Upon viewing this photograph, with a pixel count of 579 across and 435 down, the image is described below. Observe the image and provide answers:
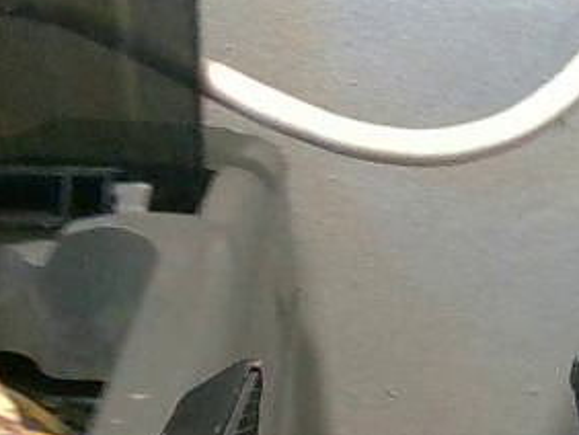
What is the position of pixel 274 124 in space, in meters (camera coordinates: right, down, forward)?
(-0.007, -0.043, 0.389)

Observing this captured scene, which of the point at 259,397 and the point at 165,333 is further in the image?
the point at 165,333

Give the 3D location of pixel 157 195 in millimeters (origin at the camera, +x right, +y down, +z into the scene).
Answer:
(-64, -10, 409)

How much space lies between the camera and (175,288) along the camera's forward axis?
330 millimetres

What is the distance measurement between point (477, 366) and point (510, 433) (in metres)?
0.065

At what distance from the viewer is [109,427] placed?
0.255m

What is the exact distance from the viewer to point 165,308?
12.46 inches

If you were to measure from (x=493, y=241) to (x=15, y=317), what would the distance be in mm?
310

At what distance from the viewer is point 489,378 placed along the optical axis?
0.597m

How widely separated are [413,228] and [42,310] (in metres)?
0.258

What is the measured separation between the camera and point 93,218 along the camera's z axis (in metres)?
0.394

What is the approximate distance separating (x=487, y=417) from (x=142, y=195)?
1.114 ft

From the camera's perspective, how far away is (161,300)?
1.056 feet

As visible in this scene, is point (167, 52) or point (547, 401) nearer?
point (167, 52)

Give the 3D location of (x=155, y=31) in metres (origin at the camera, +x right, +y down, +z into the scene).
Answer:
(-0.061, -0.084, 0.391)

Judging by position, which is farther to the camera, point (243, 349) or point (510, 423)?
point (510, 423)

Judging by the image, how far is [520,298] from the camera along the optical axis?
0.571 m

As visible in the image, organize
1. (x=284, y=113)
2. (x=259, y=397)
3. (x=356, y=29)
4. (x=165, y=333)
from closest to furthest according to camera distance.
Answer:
(x=259, y=397)
(x=165, y=333)
(x=284, y=113)
(x=356, y=29)

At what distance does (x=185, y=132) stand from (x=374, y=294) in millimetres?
230

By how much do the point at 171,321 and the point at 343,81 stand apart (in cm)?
27.0

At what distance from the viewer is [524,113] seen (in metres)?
0.389

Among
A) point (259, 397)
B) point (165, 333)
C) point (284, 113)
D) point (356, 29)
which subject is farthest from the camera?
point (356, 29)

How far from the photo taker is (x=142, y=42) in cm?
39.5
